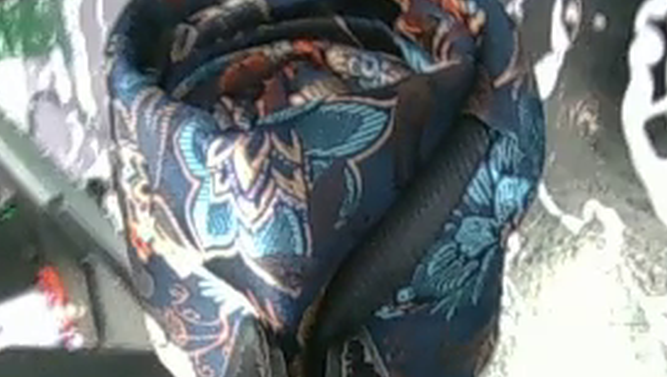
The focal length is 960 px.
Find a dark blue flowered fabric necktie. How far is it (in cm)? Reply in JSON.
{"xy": [331, 128], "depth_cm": 12.0}
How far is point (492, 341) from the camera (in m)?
0.154
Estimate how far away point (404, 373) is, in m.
0.138
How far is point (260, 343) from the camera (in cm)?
13.1
